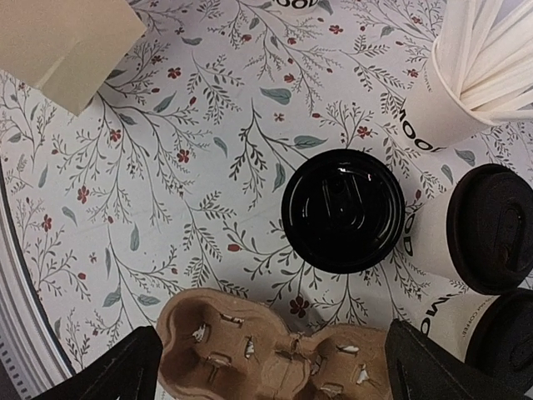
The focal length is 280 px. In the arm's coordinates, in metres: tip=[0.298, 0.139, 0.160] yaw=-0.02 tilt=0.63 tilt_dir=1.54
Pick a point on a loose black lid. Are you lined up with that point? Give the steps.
Loose black lid: pixel (343, 207)
Spot straight below the gripper: (269, 289)
Offset right in the picture ≈ 0.058 m
Offset up in the picture ≈ 0.065 m
Picture right, in the arm's axes = (cos(yaw), sin(yaw)) = (cos(-0.02), sin(-0.02)) = (1.000, -0.020)
Picture up, in the arm's axes = (-sin(yaw), cos(yaw)) = (0.020, 1.000)
Move = offset right · picture right + offset up · picture up = 0.058 · (1.000, -0.020) + 0.065 · (0.020, 1.000) = (0.059, 0.064) m
Target = tip + move = (0.298, 0.139) + (0.059, 0.064) = (0.357, 0.203) m
Length of the move = √(0.059² + 0.064²) = 0.087 m
Lined up (within 0.02 m)? 0.087 ≥ 0.02, so no
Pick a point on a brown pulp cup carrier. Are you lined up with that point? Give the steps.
Brown pulp cup carrier: pixel (216, 342)
Spot straight below the gripper: (269, 289)
Offset right in the picture ≈ -0.048 m
Offset up in the picture ≈ -0.050 m
Picture right, in the arm's axes = (cos(yaw), sin(yaw)) = (cos(-0.02), sin(-0.02)) = (1.000, -0.020)
Picture up, in the arm's axes = (-sin(yaw), cos(yaw)) = (0.020, 1.000)
Move = offset right · picture right + offset up · picture up = -0.048 · (1.000, -0.020) + (-0.050) · (0.020, 1.000) = (-0.049, -0.049) m
Target = tip + move = (0.298, 0.139) + (-0.049, -0.049) = (0.249, 0.090) m
Length of the move = √((-0.049)² + (-0.049)²) = 0.069 m
Lined up (within 0.02 m)? 0.069 ≥ 0.02, so no
